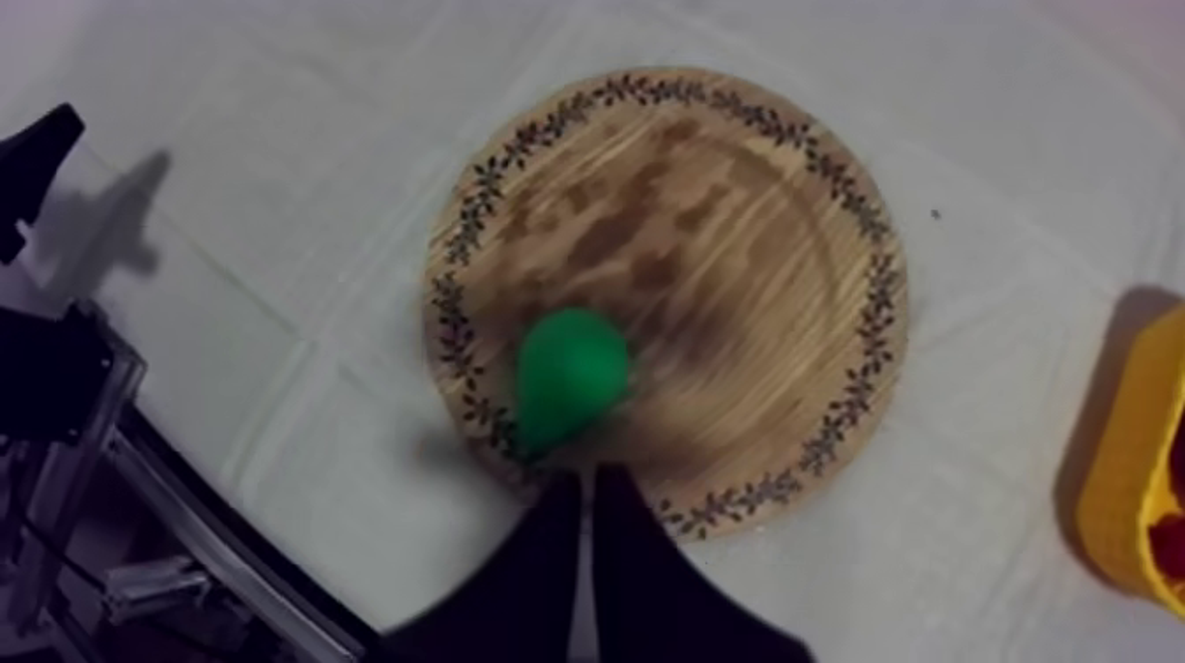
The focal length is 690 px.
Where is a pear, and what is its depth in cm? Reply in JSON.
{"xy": [568, 374], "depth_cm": 36.6}
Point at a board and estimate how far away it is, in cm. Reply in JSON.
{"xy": [741, 230], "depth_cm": 42.8}
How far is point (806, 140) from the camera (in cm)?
42.9
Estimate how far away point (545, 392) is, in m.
0.370
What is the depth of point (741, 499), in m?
0.392
